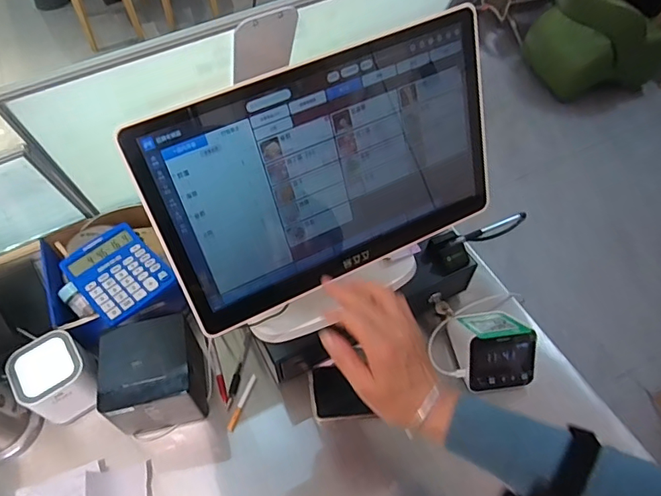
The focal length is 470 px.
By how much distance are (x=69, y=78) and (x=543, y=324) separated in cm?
158.0

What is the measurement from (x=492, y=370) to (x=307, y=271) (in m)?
0.32

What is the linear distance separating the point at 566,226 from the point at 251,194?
1.65 metres

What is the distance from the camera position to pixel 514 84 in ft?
6.92

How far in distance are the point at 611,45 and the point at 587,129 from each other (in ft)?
1.04

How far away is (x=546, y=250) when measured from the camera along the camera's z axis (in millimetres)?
1730

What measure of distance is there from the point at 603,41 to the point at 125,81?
76.46 inches

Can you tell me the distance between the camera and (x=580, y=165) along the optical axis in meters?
1.96

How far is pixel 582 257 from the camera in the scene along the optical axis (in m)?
1.74

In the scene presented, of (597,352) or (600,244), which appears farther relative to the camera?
(600,244)

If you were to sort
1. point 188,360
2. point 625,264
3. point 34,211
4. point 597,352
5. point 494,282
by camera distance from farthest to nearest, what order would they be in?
point 625,264, point 597,352, point 494,282, point 34,211, point 188,360

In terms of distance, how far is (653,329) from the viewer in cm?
159.2

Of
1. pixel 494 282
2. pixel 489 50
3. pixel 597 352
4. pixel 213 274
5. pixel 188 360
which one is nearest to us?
pixel 213 274

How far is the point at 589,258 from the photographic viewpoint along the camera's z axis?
68.62 inches

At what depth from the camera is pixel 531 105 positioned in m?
2.10

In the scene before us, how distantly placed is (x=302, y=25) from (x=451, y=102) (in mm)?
196

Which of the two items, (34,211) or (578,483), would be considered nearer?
(578,483)

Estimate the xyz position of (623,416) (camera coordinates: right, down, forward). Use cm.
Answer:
(89.1, 51.5, 150.1)

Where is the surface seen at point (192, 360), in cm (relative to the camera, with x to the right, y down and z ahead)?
(-18.8, 15.3, 63.1)

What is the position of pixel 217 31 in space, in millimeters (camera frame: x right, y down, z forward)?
(-126, -239, 522)

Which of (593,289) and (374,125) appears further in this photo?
(593,289)

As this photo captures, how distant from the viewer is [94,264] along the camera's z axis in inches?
27.28

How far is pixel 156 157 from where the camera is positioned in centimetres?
41.4
